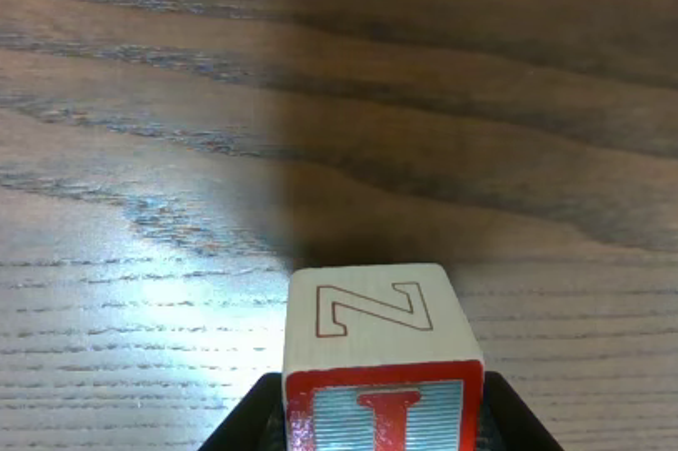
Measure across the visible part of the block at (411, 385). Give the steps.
Physical span ≈ 2.9 cm
Edge pixels: (283, 390), (481, 383)
Apparent span = √((481 - 283)² + (390 - 383)²) = 198 px
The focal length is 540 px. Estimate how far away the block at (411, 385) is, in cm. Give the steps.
Depth = focal length × physical span / apparent span = 540 × 2.9 / 198 = 7.9 cm
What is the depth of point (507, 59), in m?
0.10
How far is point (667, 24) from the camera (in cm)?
10.3
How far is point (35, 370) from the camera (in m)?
0.12
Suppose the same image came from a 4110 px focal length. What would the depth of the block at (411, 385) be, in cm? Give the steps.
Depth = focal length × physical span / apparent span = 4110 × 2.9 / 198 = 60.2 cm
